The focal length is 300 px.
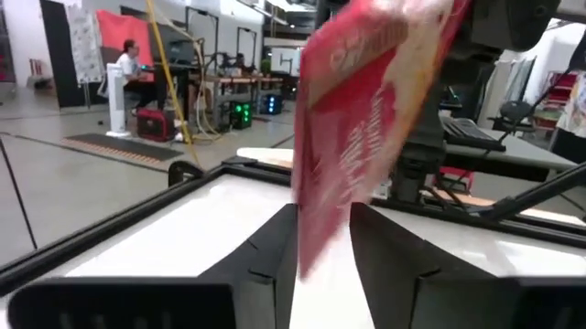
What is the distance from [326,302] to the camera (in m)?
0.304

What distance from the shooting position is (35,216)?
2009 millimetres

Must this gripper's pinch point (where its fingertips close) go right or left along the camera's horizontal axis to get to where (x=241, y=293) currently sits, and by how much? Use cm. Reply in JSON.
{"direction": "left", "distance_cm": 1.7}

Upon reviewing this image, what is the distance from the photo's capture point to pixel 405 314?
0.062m

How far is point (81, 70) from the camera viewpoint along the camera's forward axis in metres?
5.012

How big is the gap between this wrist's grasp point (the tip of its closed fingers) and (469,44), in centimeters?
15.8

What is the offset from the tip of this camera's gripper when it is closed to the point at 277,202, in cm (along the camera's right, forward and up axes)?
(-4.1, 41.4, -4.2)

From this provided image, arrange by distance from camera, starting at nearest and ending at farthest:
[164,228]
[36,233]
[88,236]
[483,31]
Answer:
[483,31] < [88,236] < [164,228] < [36,233]

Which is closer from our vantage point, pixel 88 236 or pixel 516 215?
pixel 88 236

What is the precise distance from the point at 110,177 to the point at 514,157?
9.996 feet

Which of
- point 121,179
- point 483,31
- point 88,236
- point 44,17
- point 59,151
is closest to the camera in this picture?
point 483,31

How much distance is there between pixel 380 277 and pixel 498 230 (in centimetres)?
53.9

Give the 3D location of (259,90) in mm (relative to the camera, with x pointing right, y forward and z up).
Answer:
(-709, 5858, 1518)

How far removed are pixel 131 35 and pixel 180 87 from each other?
40.10 inches

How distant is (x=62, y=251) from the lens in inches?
12.50

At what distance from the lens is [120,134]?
403.8cm

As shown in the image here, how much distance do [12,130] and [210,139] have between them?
7.968 feet

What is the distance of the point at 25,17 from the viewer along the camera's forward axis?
4.775m

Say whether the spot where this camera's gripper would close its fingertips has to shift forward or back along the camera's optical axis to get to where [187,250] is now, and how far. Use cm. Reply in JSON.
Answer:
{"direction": "forward", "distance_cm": 25.4}

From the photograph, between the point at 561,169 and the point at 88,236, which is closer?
the point at 88,236

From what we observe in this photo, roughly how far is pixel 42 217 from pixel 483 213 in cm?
255.9

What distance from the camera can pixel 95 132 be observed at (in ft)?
13.146

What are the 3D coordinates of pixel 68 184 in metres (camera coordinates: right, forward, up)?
(-1.967, 2.539, -0.143)

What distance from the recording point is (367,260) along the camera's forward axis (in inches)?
3.28

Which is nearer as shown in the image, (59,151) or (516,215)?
(516,215)

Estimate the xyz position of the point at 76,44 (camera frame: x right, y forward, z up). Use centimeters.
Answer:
(-367.2, 491.4, 207.2)

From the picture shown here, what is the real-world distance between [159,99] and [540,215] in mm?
4733
